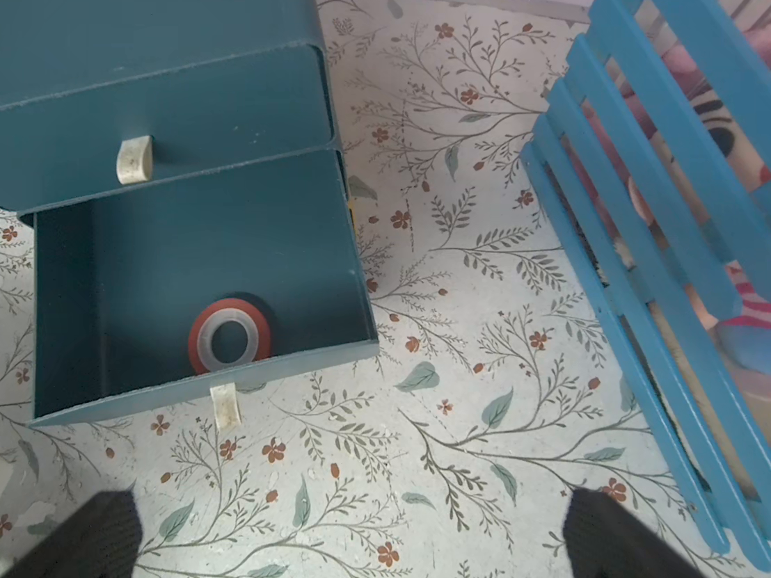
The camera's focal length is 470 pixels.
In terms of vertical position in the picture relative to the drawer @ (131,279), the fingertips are further down.
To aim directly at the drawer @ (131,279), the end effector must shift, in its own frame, down.
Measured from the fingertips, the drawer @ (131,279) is 0.298 meters away.
